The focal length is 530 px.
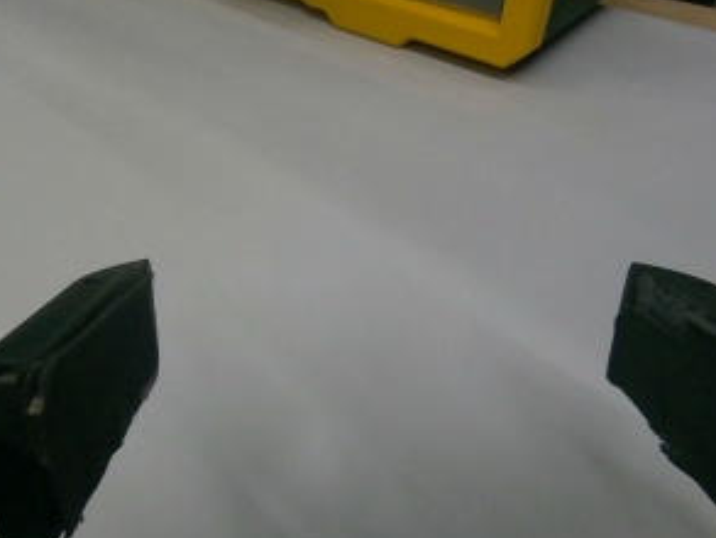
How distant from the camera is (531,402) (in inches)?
6.01

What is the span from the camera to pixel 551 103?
0.879ft

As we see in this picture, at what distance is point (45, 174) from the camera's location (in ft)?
0.736

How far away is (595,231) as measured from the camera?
20.2cm

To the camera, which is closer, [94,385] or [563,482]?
[94,385]

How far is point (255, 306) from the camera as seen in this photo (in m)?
0.175

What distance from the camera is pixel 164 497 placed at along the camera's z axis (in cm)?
13.2

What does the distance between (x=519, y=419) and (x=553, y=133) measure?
15.1 cm

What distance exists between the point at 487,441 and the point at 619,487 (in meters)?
0.033

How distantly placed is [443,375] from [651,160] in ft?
0.489

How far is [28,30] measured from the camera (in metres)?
0.330

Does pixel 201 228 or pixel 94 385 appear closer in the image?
pixel 94 385

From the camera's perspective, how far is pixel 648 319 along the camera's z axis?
3.24 inches

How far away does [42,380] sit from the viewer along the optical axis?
0.194 feet

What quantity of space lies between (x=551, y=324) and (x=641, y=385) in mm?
89

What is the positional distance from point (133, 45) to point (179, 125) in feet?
0.350

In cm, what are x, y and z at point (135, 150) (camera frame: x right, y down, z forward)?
(-10.2, -5.5, 23.8)

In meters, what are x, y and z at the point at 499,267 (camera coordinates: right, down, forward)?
(0.049, 0.000, 0.189)

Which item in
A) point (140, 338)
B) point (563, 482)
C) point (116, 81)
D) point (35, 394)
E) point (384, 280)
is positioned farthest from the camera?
point (116, 81)

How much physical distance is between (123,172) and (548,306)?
18.0 cm

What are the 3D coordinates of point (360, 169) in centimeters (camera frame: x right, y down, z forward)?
(0.1, -4.3, 22.8)

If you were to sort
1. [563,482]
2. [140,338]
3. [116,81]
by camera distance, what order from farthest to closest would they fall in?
[116,81] > [563,482] > [140,338]

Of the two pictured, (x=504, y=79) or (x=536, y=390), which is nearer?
(x=536, y=390)
